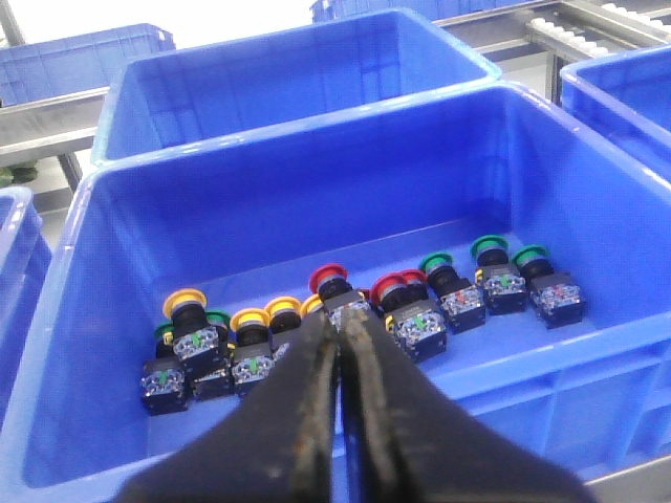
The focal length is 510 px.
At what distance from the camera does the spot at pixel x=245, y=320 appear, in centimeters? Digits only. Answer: 47.8
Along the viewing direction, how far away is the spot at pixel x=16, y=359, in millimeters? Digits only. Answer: 358
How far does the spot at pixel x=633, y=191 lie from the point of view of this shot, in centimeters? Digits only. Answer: 37.1
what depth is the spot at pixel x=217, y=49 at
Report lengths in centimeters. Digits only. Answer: 74.0
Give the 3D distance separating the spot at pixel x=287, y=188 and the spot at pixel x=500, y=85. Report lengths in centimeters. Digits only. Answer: 23.5
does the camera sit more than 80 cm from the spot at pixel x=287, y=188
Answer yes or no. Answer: No.
